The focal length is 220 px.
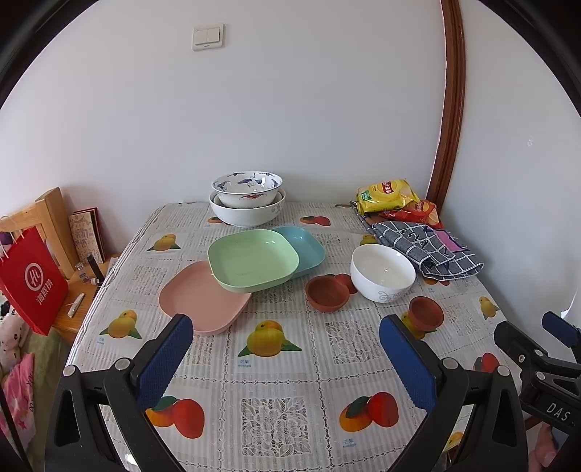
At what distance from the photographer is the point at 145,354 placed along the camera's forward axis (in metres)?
0.068

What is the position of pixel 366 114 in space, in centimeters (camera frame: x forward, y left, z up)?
(55.9, -24.5, 42.5)

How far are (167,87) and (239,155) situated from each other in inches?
12.73

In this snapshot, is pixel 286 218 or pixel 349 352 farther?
pixel 286 218

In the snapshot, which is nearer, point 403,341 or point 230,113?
point 403,341

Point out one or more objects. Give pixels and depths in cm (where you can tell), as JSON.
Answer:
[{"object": "pink plate", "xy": [203, 297], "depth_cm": 35.2}, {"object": "wooden chair", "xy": [51, 217]}, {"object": "red bag", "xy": [31, 279]}, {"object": "larger white bowl", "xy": [246, 215], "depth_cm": 49.3}, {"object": "green plate", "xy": [253, 260], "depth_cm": 39.9}, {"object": "patterned bowl", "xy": [246, 188]}]

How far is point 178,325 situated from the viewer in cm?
9.2

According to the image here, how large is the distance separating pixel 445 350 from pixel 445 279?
0.643 feet

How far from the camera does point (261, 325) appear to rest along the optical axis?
328mm

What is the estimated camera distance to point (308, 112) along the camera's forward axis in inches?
21.60

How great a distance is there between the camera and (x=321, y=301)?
358 mm

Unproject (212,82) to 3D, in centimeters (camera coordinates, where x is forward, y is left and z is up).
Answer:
(46.5, 20.7, 47.5)

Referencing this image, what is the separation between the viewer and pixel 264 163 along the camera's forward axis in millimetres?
625

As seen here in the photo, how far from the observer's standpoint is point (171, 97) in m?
0.467

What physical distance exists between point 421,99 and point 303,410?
88.3 cm

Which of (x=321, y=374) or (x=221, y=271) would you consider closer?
(x=321, y=374)

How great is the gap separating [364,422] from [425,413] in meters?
0.094

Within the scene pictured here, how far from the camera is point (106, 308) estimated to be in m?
0.307
